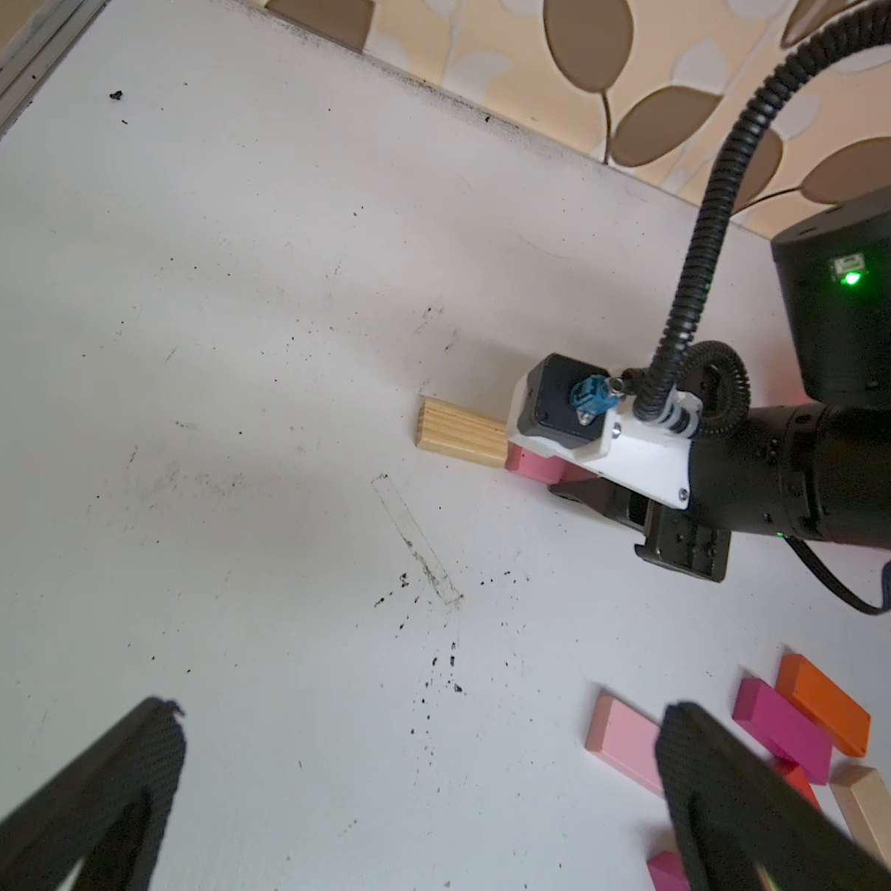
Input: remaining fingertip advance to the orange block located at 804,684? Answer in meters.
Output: 0.163
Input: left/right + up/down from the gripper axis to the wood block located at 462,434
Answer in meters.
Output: 0.026 to the right and 0.053 down
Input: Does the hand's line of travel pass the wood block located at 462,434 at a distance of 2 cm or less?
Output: No.
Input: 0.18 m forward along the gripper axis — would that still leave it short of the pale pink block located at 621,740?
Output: No.
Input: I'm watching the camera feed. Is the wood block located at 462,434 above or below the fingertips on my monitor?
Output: Above.
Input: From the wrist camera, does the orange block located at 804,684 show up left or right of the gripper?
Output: right
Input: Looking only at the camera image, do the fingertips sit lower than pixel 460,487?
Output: Yes.
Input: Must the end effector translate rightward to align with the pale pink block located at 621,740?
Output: Yes.
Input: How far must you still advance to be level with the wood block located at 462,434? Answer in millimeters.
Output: 229
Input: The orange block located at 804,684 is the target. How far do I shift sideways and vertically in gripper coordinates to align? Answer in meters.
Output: 0.253 to the right and 0.193 down
